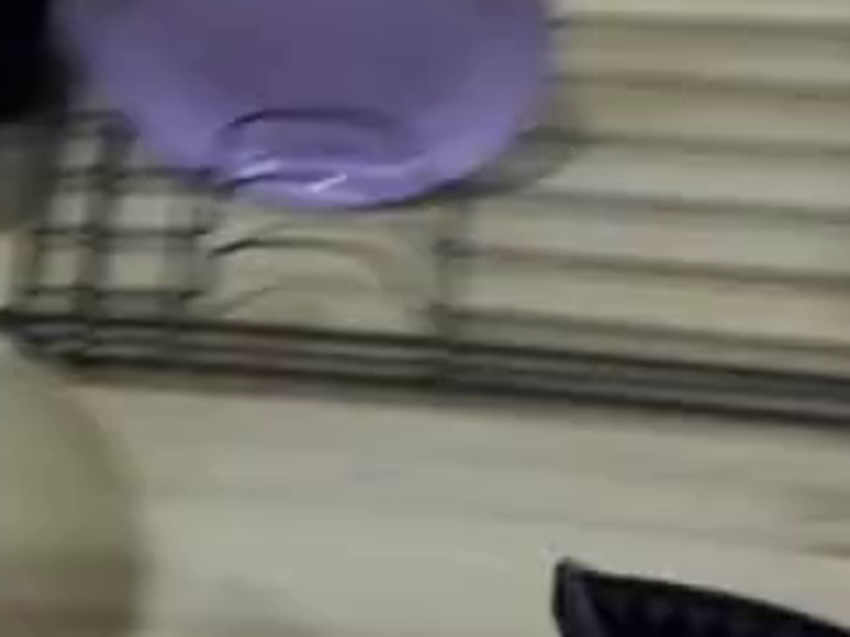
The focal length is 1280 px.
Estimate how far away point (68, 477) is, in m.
0.519
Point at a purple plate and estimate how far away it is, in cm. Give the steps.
Pixel: (309, 29)
Endpoints: (71, 38), (547, 38)
Size in pixels = 547 - 71 = 476 px
True size ≈ 17.3 cm
Depth = focal length · true size / size in pixels = 1280 · 17.3 / 476 = 46.5 cm
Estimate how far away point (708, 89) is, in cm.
52.5
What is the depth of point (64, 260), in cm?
54.4
